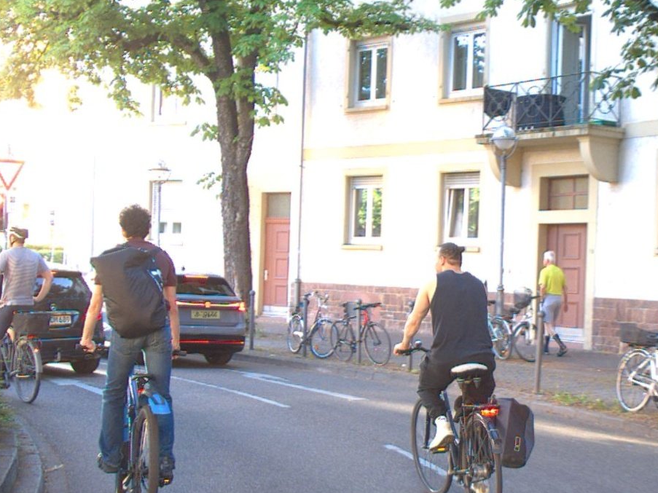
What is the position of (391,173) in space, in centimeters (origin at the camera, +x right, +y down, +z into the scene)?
(142, -157, 2662)

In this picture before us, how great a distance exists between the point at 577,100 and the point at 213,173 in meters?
7.73

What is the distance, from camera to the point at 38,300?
14.1 meters

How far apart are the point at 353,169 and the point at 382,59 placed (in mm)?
2581

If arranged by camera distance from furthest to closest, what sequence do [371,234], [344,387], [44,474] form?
[371,234]
[344,387]
[44,474]

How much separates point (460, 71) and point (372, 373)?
983cm

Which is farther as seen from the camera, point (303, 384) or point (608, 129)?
point (608, 129)

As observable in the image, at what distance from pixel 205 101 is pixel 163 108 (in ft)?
20.7

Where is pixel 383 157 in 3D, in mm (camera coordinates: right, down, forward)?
(1250, -1925, 26829)

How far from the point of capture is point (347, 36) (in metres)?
24.1

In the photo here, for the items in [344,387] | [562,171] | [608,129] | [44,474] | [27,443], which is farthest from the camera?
[562,171]

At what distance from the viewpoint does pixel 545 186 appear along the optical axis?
909 inches

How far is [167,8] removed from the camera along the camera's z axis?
947 inches

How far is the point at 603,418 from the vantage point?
12.9m

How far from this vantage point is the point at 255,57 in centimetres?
2446

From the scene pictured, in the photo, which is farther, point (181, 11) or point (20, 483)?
point (181, 11)

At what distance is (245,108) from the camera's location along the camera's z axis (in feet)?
80.8

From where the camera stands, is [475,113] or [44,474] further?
[475,113]

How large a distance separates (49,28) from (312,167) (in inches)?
257

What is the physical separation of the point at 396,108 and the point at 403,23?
12.7ft

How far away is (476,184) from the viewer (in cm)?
2484

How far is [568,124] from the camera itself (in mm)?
23587

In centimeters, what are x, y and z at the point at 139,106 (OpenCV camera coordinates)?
(-501, -355, 3236)
